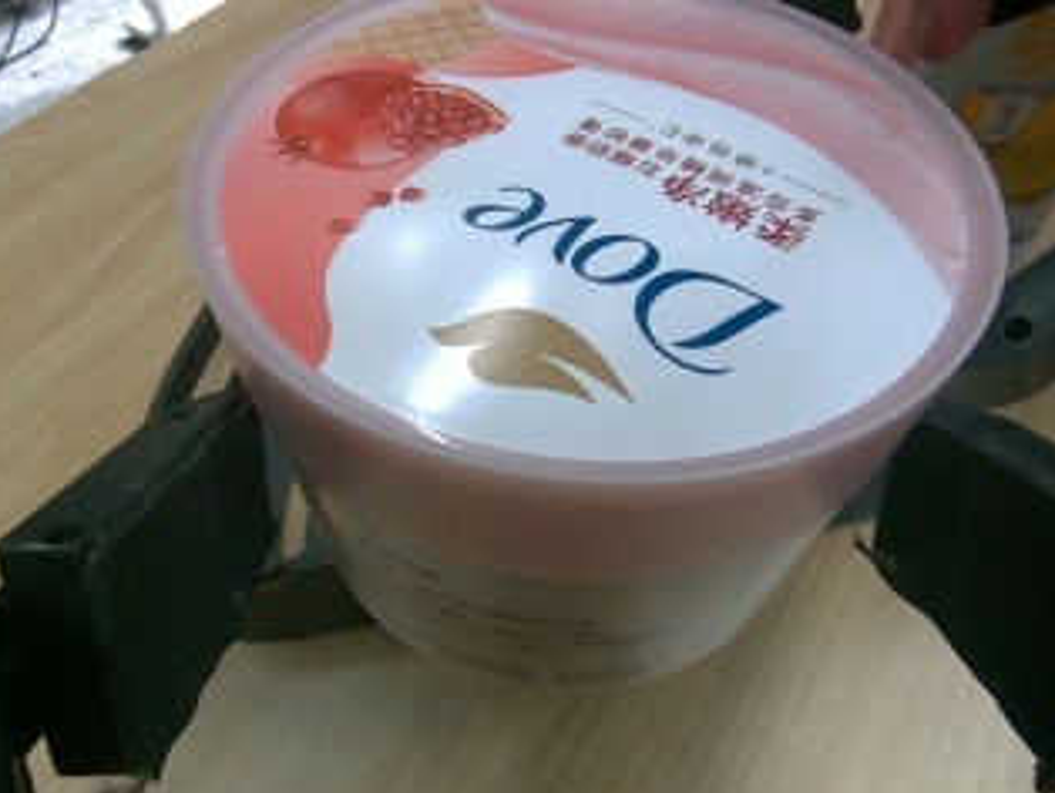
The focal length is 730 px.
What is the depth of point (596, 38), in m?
0.087
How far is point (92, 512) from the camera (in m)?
0.065
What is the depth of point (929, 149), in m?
0.078
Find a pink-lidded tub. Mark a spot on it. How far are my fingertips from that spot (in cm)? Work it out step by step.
Where the fingertips would meet: at (574, 445), depth ≈ 11.2 cm
Pink-lidded tub: at (599, 233), depth ≈ 7.1 cm
Ahead = object depth - fingertip depth = 7.1 - 11.2 = -4.1 cm
Right of the fingertips ≈ -0.1 cm
Down from the fingertips ≈ -2.3 cm
Distance = √(ahead² + right² + down²) = √((-4.1)² + (-0.1)² + (-2.3)²) = 4.7 cm
